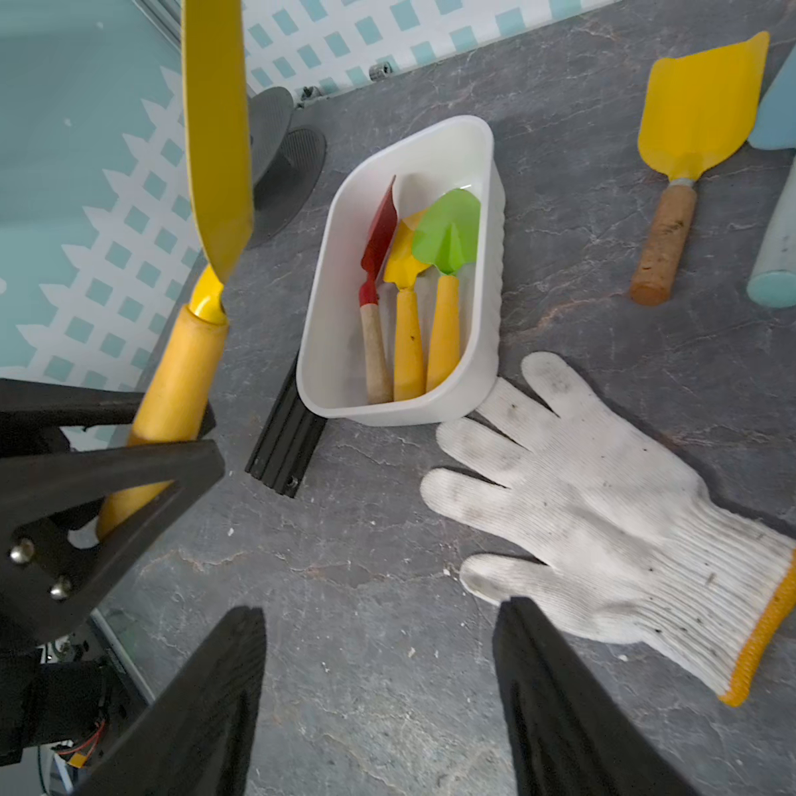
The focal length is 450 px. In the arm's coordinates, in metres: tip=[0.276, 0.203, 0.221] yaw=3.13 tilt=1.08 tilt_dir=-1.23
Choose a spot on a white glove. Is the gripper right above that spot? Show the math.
White glove: pixel (601, 525)
Going straight down, the gripper lands at: (588, 649)
Offset right in the picture ~ 0.022 m
Offset up in the picture ~ 0.059 m
Picture right, in the arm's axes = (cos(yaw), sin(yaw)) = (cos(3.13), sin(3.13)) = (-1.000, 0.012)
Picture up, in the arm's axes = (-sin(yaw), cos(yaw)) = (-0.012, -1.000)
Move = offset right * picture right + offset up * picture up = 0.022 * (-1.000, 0.012) + 0.059 * (-0.012, -1.000) = (-0.023, -0.059) m
New position = tip + move = (0.276, 0.203) + (-0.023, -0.059) = (0.253, 0.144) m
Distance to move = sqrt((-0.023)**2 + (-0.059)**2) = 0.063 m
Lined up (within 0.02 m)? 0.063 >= 0.02, so no
